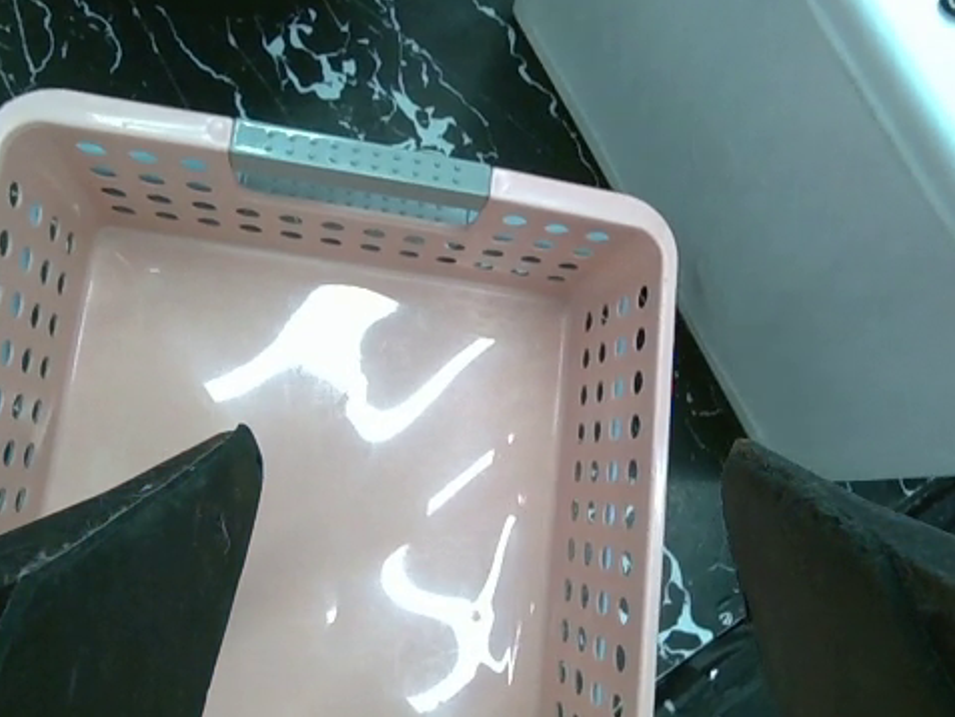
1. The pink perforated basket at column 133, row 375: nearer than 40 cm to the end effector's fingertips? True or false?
true
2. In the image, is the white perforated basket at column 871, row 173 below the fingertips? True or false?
false
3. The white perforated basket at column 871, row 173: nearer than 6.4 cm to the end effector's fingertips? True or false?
false
